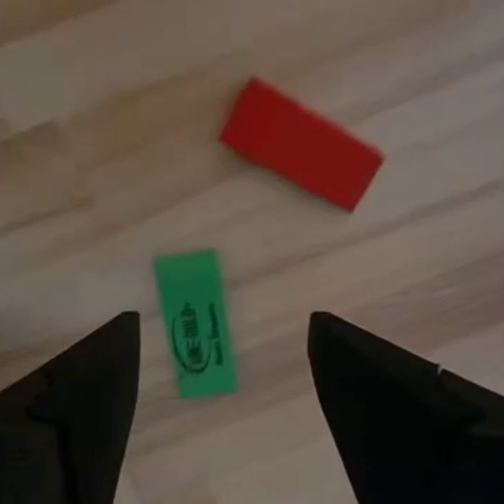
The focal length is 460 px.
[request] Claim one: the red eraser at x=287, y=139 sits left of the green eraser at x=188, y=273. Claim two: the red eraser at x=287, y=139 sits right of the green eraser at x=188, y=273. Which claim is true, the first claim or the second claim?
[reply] The second claim
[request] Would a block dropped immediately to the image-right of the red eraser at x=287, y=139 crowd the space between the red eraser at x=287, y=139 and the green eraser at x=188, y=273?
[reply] No
